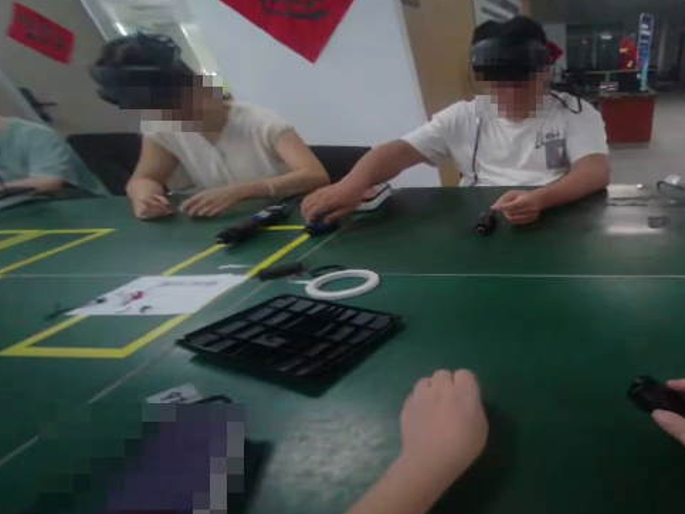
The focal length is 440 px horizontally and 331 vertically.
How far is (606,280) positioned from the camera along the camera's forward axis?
23.83 inches

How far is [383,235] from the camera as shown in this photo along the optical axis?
3.333 feet

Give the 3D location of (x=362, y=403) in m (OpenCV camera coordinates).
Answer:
(0.019, 0.206, 0.486)

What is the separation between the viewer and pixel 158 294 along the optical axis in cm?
95.3

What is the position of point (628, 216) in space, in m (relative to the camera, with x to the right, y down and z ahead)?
(0.597, -0.130, 0.834)

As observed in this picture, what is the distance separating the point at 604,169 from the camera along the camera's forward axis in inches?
38.05

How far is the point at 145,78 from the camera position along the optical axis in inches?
55.43

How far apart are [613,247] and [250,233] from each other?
79.4cm

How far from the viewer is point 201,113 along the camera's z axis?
142.0cm

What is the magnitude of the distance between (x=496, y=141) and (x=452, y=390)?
106.4 centimetres

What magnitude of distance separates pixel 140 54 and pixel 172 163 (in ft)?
1.427

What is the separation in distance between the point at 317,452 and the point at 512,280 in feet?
1.337

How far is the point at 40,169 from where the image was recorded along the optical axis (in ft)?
7.514

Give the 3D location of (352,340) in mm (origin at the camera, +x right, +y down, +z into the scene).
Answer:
(14, 142, 603)

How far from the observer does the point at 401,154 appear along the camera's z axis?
1235 mm

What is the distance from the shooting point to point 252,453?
0.464m

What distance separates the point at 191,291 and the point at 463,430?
66.6 cm
